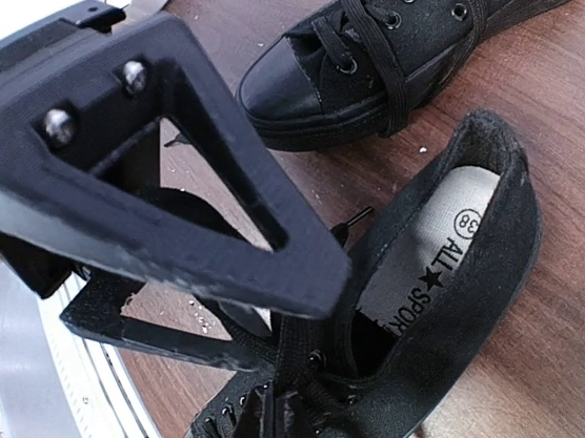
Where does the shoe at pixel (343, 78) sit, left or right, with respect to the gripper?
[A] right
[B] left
A
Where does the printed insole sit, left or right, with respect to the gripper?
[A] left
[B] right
B
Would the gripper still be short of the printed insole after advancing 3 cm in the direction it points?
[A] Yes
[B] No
A
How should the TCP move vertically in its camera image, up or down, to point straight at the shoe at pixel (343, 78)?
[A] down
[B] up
B
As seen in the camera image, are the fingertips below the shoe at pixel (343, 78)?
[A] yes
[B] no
A
